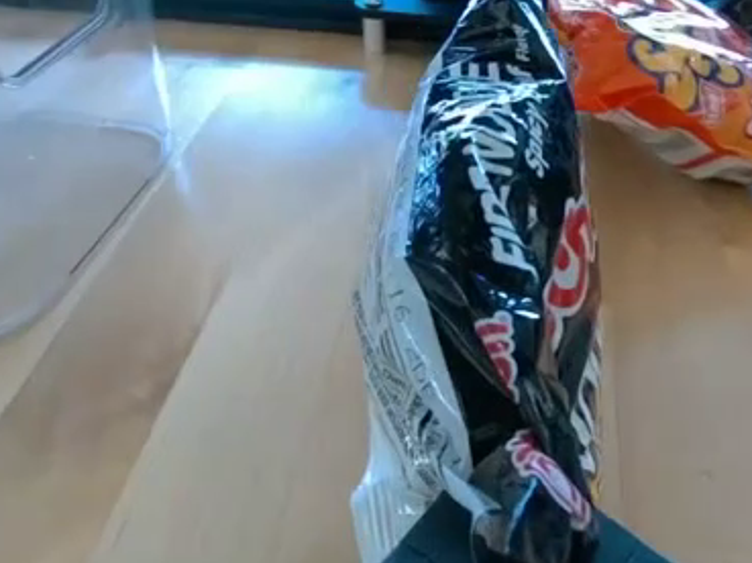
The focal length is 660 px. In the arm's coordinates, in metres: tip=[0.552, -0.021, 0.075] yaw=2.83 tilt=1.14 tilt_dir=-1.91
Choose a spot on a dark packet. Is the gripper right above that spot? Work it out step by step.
Dark packet: pixel (500, 264)
Where the gripper would land: (494, 485)
Error right in the picture: about -0.002 m
Error up in the picture: about 0.015 m
Picture right, in the arm's axes = (cos(yaw), sin(yaw)) = (cos(2.83), sin(2.83)) = (-0.952, 0.307)
Picture up, in the arm's axes = (-sin(yaw), cos(yaw)) = (-0.307, -0.952)
Move = error right * picture right + error up * picture up = -0.002 * (-0.952, 0.307) + 0.015 * (-0.307, -0.952) = (-0.003, -0.015) m
Target = tip + move = (0.552, -0.021) + (-0.003, -0.015) = (0.549, -0.036) m
Distance to move = sqrt((-0.003)^2 + (-0.015)^2) = 0.015 m
Lined up (within 0.02 m)? 0.015 < 0.02, so yes
